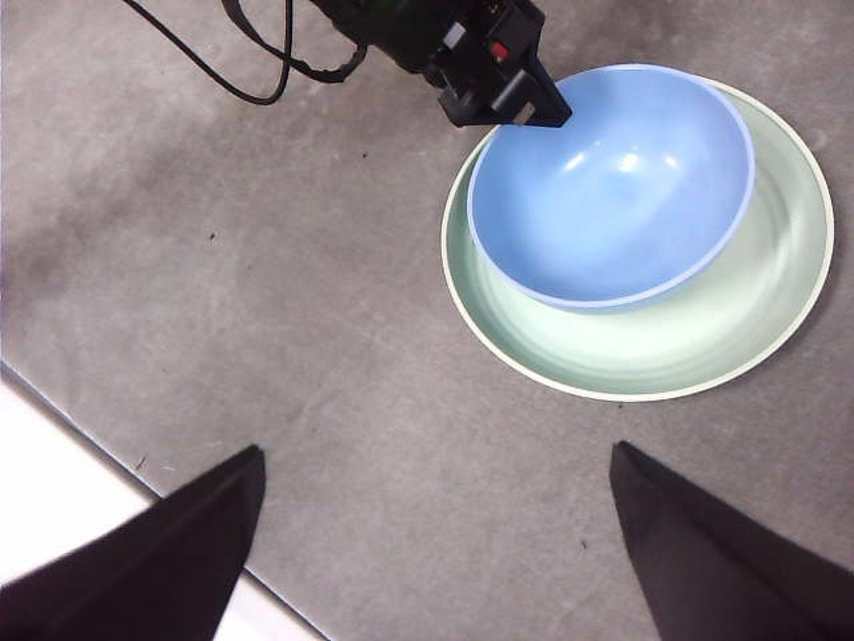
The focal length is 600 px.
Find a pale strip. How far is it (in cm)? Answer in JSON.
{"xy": [54, 508], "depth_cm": 37.3}
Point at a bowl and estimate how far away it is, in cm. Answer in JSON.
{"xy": [613, 182], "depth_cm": 35.2}
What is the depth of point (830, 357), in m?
0.30
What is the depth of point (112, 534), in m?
0.09
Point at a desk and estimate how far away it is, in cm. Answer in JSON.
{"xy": [202, 267], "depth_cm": 41.6}
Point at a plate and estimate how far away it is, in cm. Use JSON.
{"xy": [721, 335], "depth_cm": 31.1}
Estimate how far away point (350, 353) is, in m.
0.36
